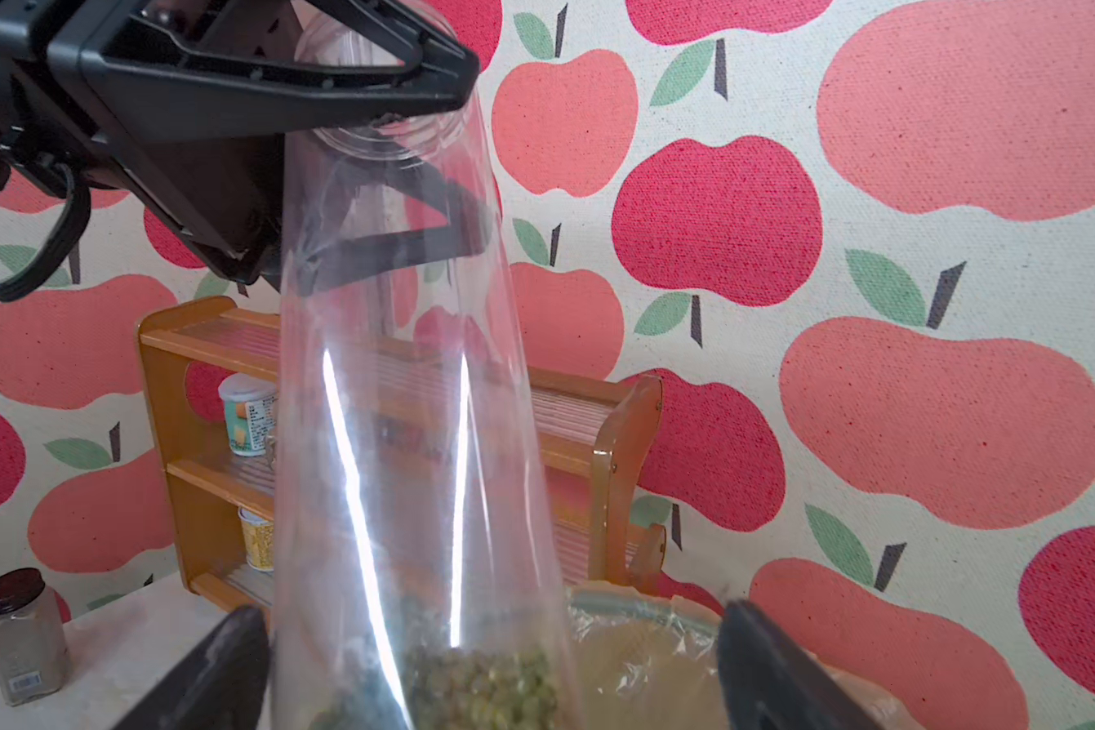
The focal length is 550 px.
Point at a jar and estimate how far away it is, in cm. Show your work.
Position in the image: (22, 629)
Opposite edges: (10, 572), (38, 697)
Size in pixels = √((38 − 10)² + (697 − 572)²) = 128 px
Physical size ≈ 11.3 cm
Distance from the camera = focal length × physical size / size in pixels = 550 × 11.3 / 128 = 48.6 cm
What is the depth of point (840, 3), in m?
0.398
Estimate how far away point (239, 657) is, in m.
0.085
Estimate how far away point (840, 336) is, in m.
0.434
